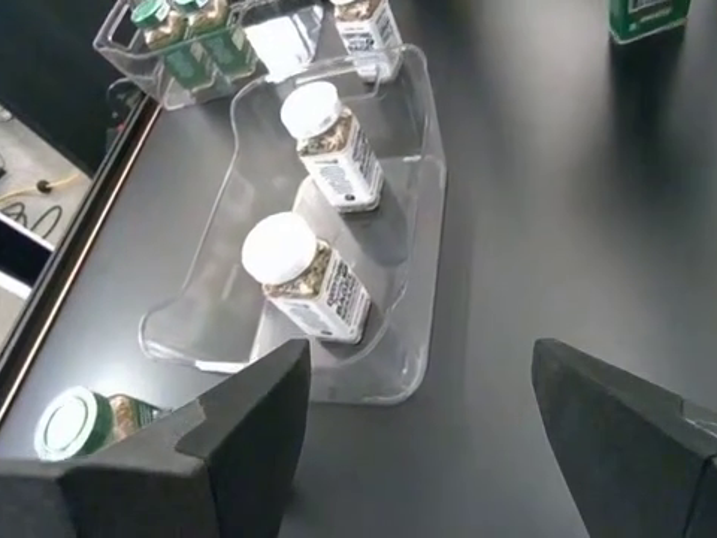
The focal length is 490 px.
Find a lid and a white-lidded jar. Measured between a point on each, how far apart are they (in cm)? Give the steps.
Lid: at (280, 245), depth ≈ 29.3 cm
White-lidded jar: at (312, 289), depth ≈ 30.3 cm
Offset in the image plane ≈ 3.2 cm
Depth offset = 30.3 − 29.3 = 1.0 cm
Total distance = √(offset in the image plane² + depth offset²) = √(3.2² + 1.0²) = 3.4 cm
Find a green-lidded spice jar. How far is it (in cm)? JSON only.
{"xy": [163, 27], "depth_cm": 56.6}
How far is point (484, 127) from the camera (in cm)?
43.7
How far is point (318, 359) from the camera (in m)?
0.37
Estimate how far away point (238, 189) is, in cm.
39.5
